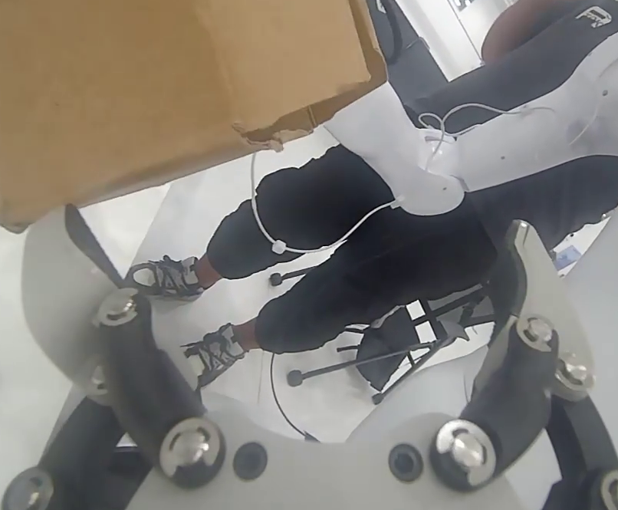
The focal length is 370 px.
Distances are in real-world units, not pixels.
Question: Straight-line distance, the spot at pixel x=400, y=18 to the spot at pixel x=160, y=235?
Answer: Approx. 3.85 m

Question: Find the distance between the spot at pixel x=400, y=18 and the camera.
Answer: Approx. 3.76 m

Question: Is the spot at pixel x=160, y=235 farther from the camera than the spot at pixel x=112, y=287, or is it the other way around?
Answer: The spot at pixel x=160, y=235

Question: Find the depth of the spot at pixel x=159, y=248.
Answer: Approx. 1.35 m

Question: Which one's further back, the spot at pixel x=11, y=268 or the spot at pixel x=44, y=338?
Answer: The spot at pixel x=11, y=268

Question: If I'm looking through this camera, how far away is the spot at pixel x=221, y=376?
Answer: Approx. 1.32 m

Question: What is the direct line distance between the spot at pixel x=221, y=376 and the spot at pixel x=11, y=268?
Answer: Approx. 1.12 m

